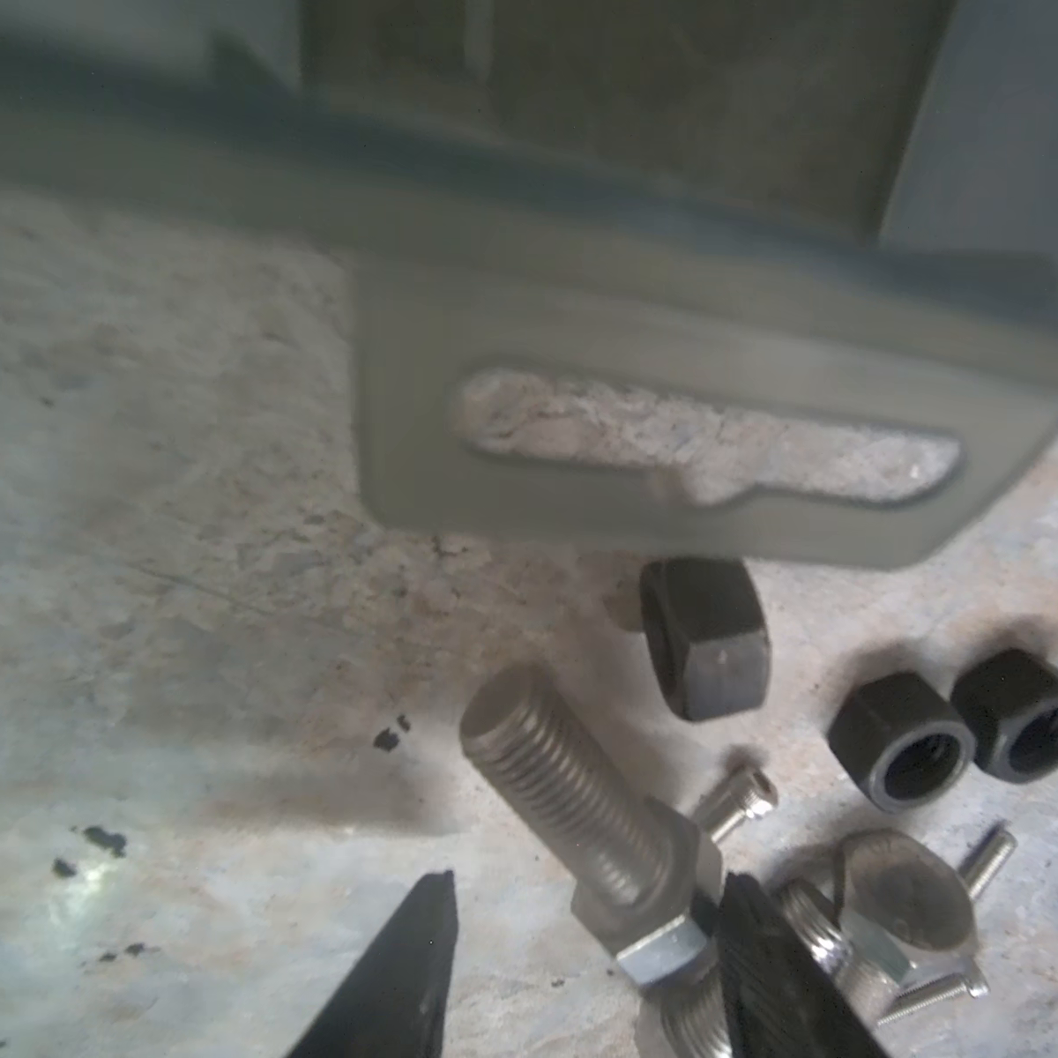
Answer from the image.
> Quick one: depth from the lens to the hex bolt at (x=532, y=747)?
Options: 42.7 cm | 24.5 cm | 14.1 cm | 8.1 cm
8.1 cm
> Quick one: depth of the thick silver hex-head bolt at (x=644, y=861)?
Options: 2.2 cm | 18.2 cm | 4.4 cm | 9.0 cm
9.0 cm
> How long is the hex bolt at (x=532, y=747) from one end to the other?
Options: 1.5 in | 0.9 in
1.5 in
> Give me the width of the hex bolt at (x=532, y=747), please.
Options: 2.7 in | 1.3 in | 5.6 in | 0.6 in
0.6 in
